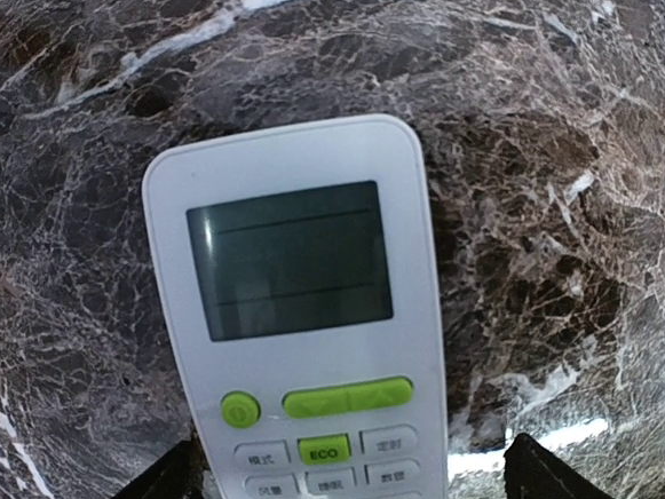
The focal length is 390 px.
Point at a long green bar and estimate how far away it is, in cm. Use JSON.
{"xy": [347, 397], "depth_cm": 7.8}
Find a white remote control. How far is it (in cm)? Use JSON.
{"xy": [299, 323], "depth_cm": 7.6}
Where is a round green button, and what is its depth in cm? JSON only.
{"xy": [240, 410], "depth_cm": 7.7}
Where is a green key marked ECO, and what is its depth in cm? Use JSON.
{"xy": [323, 451], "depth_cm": 8.0}
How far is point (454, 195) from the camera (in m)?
0.088
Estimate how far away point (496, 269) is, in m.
0.091
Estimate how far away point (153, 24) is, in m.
0.079
